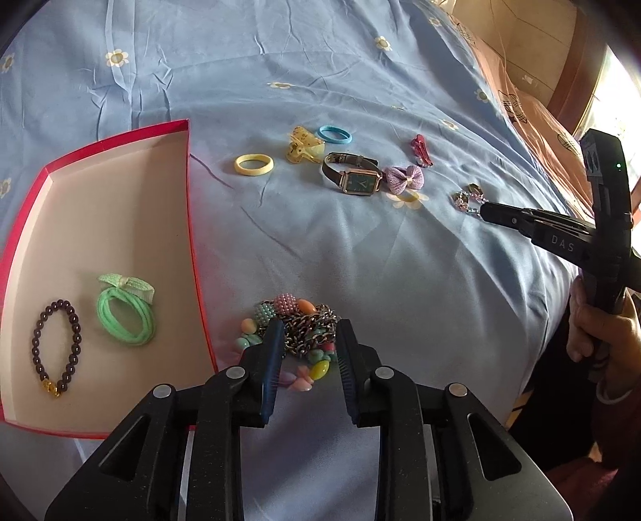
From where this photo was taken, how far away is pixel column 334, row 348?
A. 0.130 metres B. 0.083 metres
A.
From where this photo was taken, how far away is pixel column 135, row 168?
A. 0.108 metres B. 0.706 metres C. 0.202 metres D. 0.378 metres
C.
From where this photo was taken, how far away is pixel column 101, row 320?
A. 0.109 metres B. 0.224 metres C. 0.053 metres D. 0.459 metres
A.
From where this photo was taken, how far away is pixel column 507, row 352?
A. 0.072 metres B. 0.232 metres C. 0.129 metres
C.
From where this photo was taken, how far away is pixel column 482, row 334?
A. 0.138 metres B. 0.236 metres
A.
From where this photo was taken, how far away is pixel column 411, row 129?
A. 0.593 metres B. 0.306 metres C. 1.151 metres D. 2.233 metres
B.
